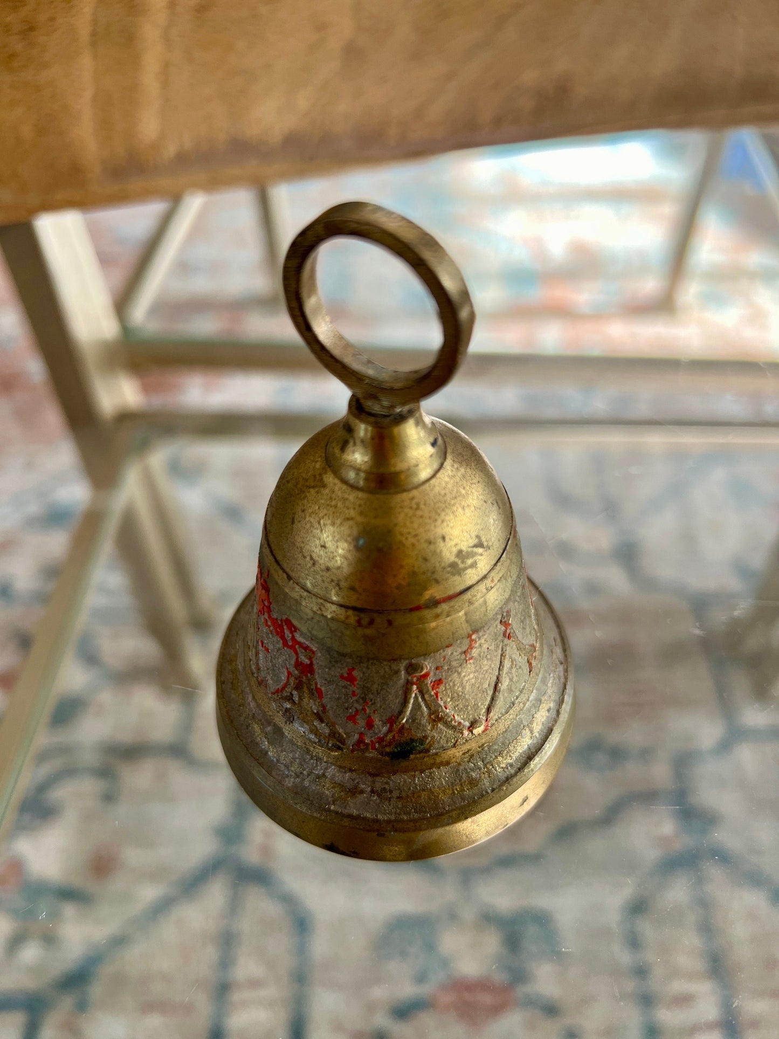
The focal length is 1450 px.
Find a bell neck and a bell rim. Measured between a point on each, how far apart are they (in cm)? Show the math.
Bell neck: pixel (385, 449), depth ≈ 21.4 cm
Bell rim: pixel (409, 830), depth ≈ 23.8 cm
Offset across the image ≈ 6.1 cm
Depth offset = 23.8 - 21.4 = 2.4 cm
Total distance = sqrt(offset across the image^2 + depth offset^2) = sqrt(6.1^2 + 2.4^2) = 6.6 cm
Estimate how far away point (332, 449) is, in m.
0.221
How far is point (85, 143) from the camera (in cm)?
25.8
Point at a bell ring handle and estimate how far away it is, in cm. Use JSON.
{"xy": [339, 347], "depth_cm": 20.7}
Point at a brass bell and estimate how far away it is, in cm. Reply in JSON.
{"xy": [388, 608], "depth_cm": 21.7}
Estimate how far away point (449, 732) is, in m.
0.236
